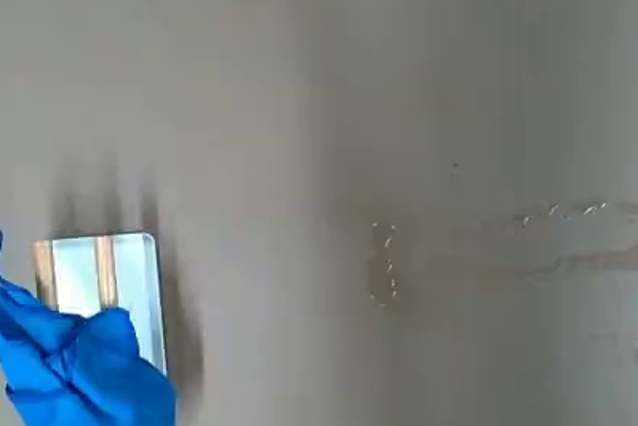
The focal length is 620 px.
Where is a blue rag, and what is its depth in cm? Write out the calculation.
Pixel: (93, 402)
Endpoints: (6, 393), (128, 319)
Span in the image = √((128 - 6)² + (393 - 319)²) = 143 px
Real span ≈ 10.2 cm
Depth = focal length · real span / span in the image = 620 · 10.2 / 143 = 44.2 cm
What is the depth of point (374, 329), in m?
0.599
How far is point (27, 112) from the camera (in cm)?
58.4
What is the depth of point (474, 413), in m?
0.604
